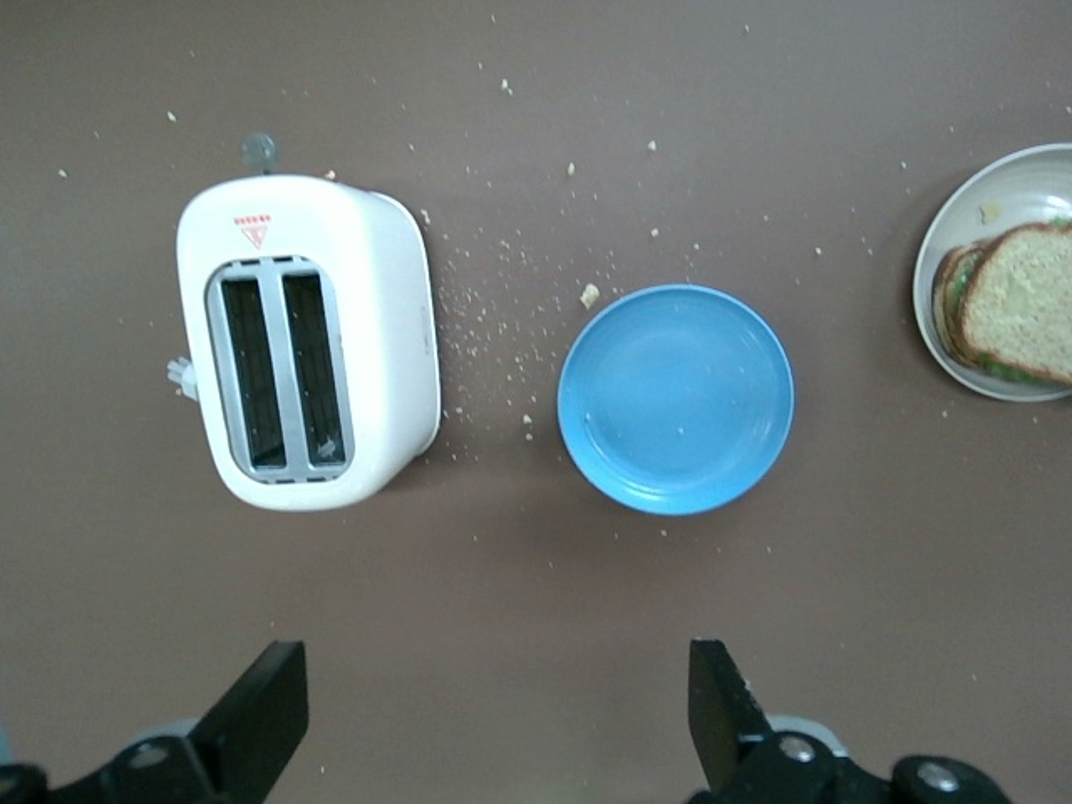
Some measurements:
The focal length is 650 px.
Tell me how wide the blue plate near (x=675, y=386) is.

19.7 cm

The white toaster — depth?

44.6 cm

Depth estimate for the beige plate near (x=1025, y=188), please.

51.3 cm

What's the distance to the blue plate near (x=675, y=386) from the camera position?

56.5 cm

